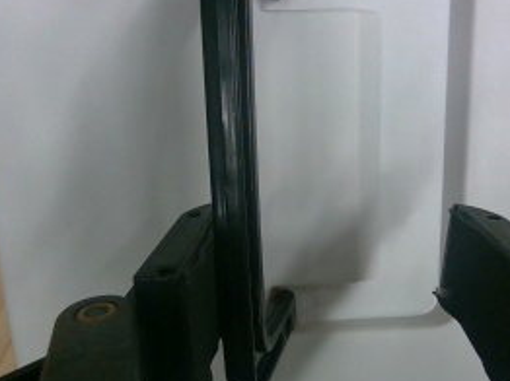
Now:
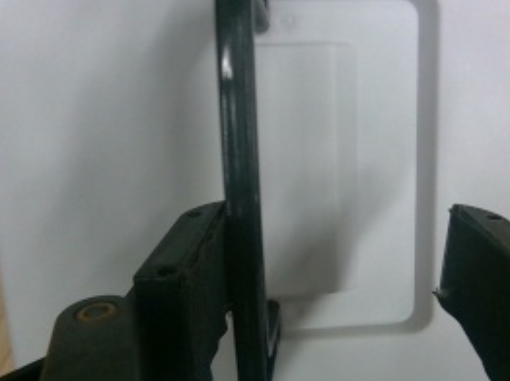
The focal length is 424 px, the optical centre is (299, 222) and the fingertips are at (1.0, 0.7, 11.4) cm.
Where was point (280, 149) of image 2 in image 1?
[297, 133]
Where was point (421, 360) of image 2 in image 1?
[443, 355]
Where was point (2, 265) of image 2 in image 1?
[2, 262]
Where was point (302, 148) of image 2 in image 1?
[321, 134]
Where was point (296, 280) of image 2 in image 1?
[315, 270]
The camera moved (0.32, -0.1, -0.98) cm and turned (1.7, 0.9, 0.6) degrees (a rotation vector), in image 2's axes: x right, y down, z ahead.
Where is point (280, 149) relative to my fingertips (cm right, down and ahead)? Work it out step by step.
Match in image 1: (297, 133)
Lens distortion: small
With the camera's turn undone = (297, 133) rotated by (-1.7, -0.9, -0.6) degrees = (290, 146)
Shift in x = 290 - 280 = 10 px
Pixels from centre = 290 - 299 = -9 px
Depth = (focal length * move right - pixels from centre * move ahead) / shift = (424 * 0.32 - (-9) * (-0.98)) / 10 = (135.68 - 8.82) / 10 = 126.86 / 10 = 12.7 cm
Right of the camera = (x - centre x) * depth / focal length = (280 - 299) * 12.7 / 424 = -0.6 cm
Down from the camera = (y - centre y) * depth / focal length = (149 - 222) * 12.7 / 424 = -2.2 cm
From the fingertips = (right, down, depth) - fingertips = (-0.6, -2.2, 12.7) - (1.0, 0.7, 11.4) = (-1.6, -2.9, 1.3) cm
Between the fingers? no
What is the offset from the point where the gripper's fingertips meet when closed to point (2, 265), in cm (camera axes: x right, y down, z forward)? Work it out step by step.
Match in image 1: (2, 262)
Lens distortion: too large to triangulate
Estimated depth: about 13.3 cm
Right of the camera = (x - centre x) * depth / focal length = (2 - 299) * 13.3 / 424 = -9.3 cm
Down from the camera = (y - centre y) * depth / focal length = (265 - 222) * 13.3 / 424 = 1.3 cm
From the fingertips = (right, down, depth) - fingertips = (-9.3, 1.3, 13.3) - (1.0, 0.7, 11.4) = (-10.3, 0.6, 1.9) cm
Between the fingers? no
